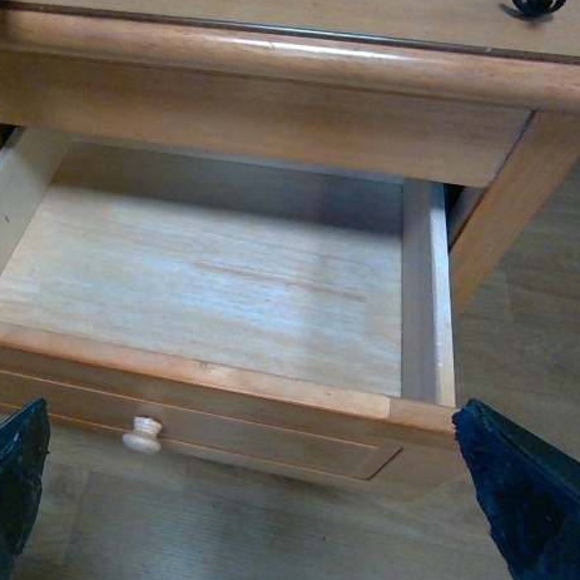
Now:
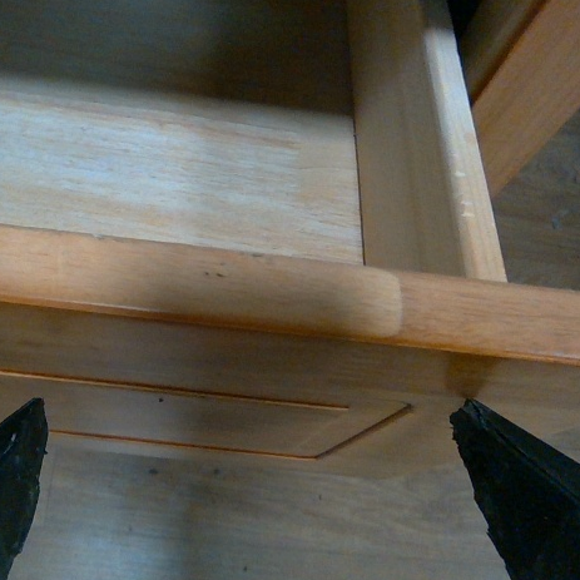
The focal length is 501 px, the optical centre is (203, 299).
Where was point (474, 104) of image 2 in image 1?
[457, 241]
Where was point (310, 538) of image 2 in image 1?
[373, 523]
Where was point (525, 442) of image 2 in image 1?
on the gripper
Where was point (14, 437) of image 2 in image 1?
on the gripper
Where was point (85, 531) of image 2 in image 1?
[211, 498]
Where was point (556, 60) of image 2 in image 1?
[491, 226]
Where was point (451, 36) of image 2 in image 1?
[444, 211]
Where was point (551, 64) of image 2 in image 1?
[489, 227]
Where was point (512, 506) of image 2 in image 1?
on the gripper
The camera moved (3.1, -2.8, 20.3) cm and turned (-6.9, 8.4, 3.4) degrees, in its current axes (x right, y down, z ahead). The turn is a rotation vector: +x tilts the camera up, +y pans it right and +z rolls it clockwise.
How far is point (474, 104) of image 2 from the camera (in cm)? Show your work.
In image 1: (457, 241)
Lens distortion: small
With the camera's turn undone = (457, 241) rotated by (6.9, -8.4, -3.4) degrees = (370, 172)
Disparity in x = 370 - 474 = -104 px
Pixels from centre = 370 - 203 = 167 px
Depth = (focal length * move right - pixels from centre * move ahead) / disparity = (501 * 3.1 - 167 * 20.3) / (-104) = (1553.1 - 3390.1) / (-104) = -1837 / (-104) = 17.7 cm
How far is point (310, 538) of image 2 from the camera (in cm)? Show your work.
In image 1: (373, 523)
Lens distortion: small
With the camera's turn undone = (373, 523) rotated by (6.9, -8.4, -3.4) degrees = (299, 440)
Disparity in y = 440 - 538 = -98 px
Pixels from centre = 440 - 299 = 141 px
Depth = (focal length * move down - pixels from centre * move ahead) / disparity = (501 * (-2.8) - 141 * 20.3) / (-98) = (-1402.8 - 2862.3) / (-98) = -4265.1 / (-98) = 43.5 cm
